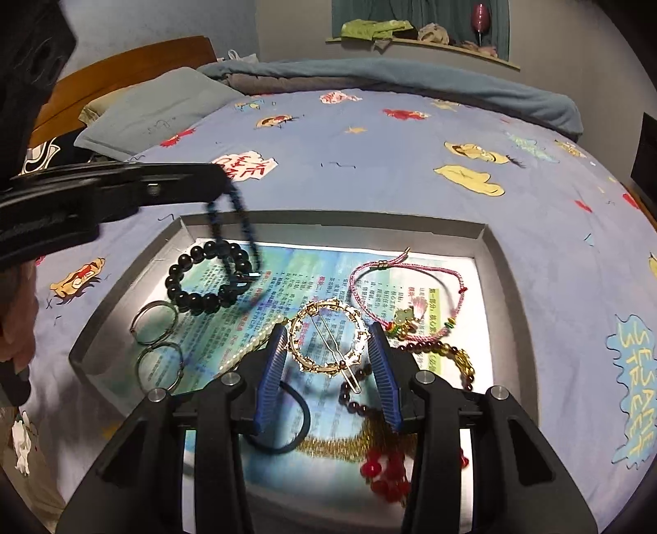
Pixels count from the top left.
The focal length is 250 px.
Looking at point 131,386 and point 120,247, the one further back is point 120,247.
Checking point 160,270 against point 233,397, the one with less depth is point 233,397.
The image puts point 328,310 at a depth of 16.9 cm.
Point 294,236 sits 21.6 cm from the camera.
